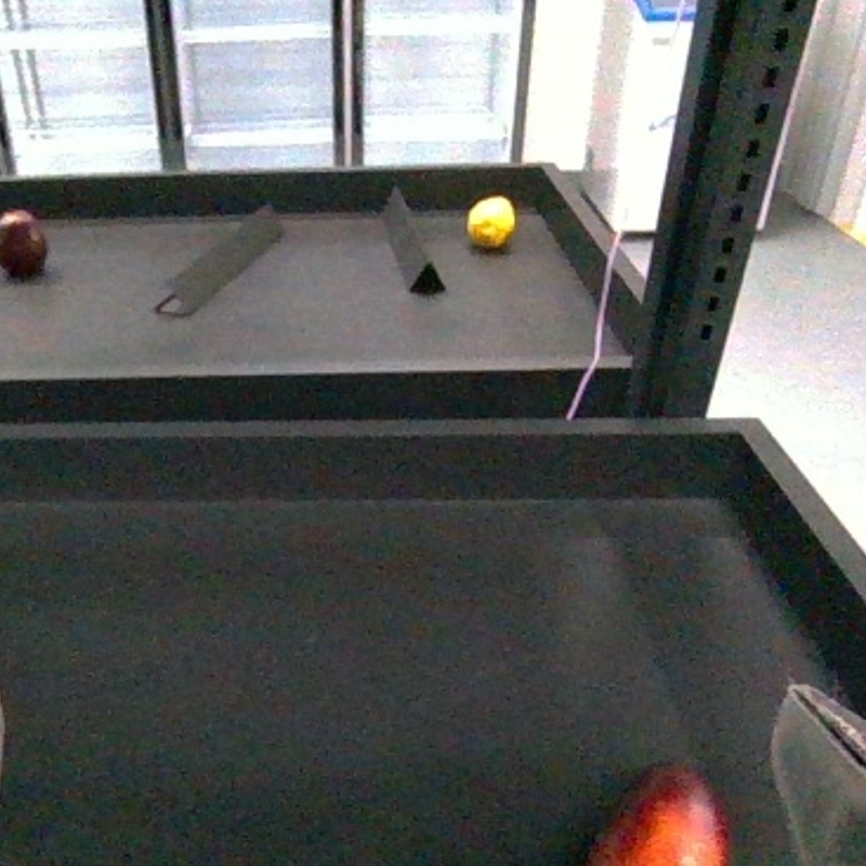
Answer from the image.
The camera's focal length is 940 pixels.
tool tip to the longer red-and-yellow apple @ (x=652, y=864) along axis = 24.3 cm
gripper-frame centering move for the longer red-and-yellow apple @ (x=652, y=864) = right by 16.5 cm, down by 32.5 cm
